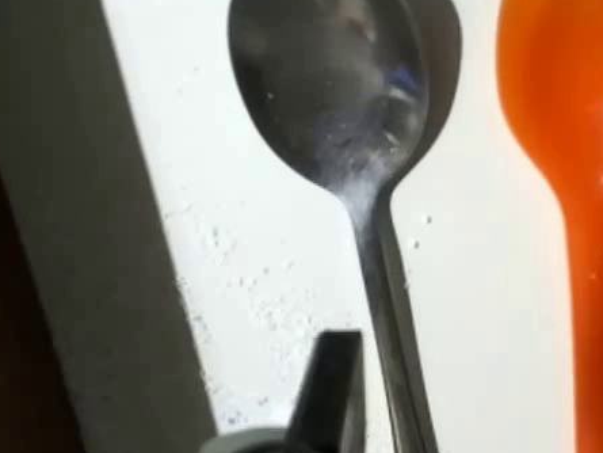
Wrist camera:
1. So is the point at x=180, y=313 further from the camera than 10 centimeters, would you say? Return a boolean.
true
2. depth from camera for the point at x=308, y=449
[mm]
118 millimeters
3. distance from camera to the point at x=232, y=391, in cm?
24.2 centimeters
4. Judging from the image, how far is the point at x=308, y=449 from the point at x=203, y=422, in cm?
13.1 centimeters
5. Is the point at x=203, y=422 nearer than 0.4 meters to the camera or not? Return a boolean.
true
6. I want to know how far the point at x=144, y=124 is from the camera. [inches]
9.0 inches
